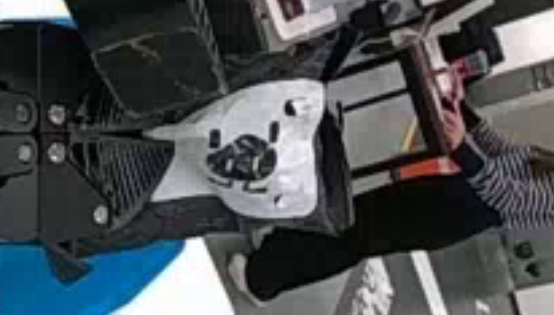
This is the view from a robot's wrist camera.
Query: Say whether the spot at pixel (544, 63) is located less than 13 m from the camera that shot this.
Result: Yes.
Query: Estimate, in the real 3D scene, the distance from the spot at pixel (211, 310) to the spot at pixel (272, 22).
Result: approx 0.91 m
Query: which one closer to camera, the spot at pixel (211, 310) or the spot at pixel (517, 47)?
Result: It looks like the spot at pixel (211, 310) is nearer.
